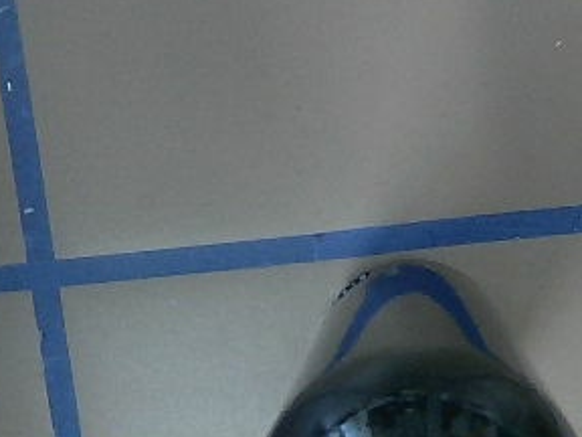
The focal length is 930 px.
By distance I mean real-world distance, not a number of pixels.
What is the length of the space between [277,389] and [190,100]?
0.356 feet

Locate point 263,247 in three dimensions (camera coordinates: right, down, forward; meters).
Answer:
(-0.010, 0.011, 0.339)

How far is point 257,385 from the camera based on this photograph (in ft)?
1.132

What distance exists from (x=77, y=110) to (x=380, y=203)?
0.365 ft

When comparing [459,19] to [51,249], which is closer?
[459,19]

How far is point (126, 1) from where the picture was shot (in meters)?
0.334

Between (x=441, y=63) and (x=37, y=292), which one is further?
(x=37, y=292)

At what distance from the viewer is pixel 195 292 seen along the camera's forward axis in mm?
344

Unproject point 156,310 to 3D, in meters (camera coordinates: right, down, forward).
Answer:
(-0.048, 0.034, 0.346)

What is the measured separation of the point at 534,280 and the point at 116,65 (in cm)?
16.6

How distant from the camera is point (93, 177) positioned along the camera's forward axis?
1.126 ft

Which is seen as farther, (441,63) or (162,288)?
(162,288)

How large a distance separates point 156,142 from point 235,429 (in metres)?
0.108

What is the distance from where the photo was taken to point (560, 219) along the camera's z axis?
1.065ft

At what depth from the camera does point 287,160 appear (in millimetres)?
334

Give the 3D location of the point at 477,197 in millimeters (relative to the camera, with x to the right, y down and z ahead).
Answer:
(66, -8, 327)

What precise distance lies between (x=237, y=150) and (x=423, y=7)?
8.2 centimetres

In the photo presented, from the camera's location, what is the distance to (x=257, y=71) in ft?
1.088

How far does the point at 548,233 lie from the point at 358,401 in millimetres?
165

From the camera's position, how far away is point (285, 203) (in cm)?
33.6

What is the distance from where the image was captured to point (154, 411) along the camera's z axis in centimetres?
35.1
